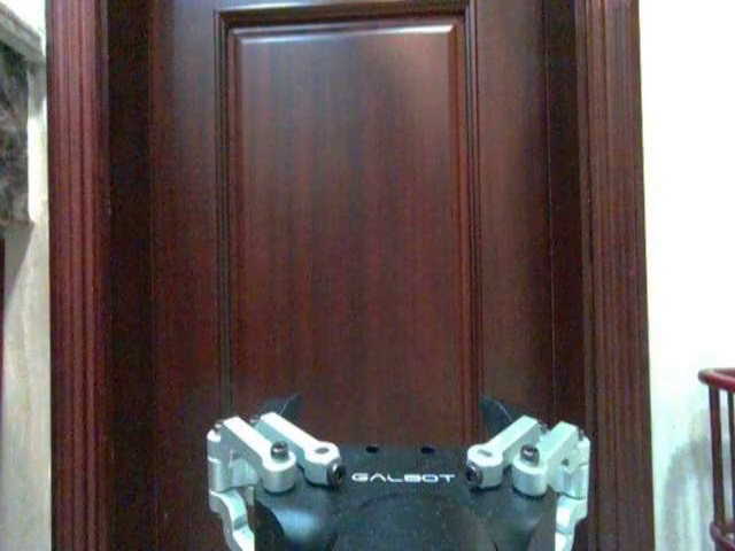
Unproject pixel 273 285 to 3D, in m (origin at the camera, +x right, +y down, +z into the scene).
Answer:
(-0.169, 0.007, 0.641)

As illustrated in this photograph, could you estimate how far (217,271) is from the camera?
2.100ft

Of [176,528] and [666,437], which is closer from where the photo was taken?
[666,437]

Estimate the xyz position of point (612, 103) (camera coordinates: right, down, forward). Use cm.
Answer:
(33.2, -18.2, 51.4)

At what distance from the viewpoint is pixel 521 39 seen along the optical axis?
24.92 inches

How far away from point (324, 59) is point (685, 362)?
65.1 cm

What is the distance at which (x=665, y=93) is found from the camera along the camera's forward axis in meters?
0.529

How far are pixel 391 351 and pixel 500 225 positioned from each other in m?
0.244

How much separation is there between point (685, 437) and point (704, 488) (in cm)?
5.6

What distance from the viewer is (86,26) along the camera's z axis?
0.531m

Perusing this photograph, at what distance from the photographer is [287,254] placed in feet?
2.101

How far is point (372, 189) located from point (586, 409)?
409 millimetres

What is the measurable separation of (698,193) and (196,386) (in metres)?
0.803

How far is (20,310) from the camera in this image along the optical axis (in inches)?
21.13

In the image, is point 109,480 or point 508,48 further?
point 508,48

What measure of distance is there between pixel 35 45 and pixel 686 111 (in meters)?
0.912

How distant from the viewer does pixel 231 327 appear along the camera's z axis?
64.0 cm

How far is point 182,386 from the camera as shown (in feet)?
2.098

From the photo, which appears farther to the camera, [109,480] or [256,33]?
[256,33]

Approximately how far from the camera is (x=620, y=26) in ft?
1.684

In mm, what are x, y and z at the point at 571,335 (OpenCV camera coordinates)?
(300, 64, 563)

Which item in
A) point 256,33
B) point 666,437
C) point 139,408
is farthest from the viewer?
point 256,33

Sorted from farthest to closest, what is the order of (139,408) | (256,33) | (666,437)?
(256,33) → (139,408) → (666,437)
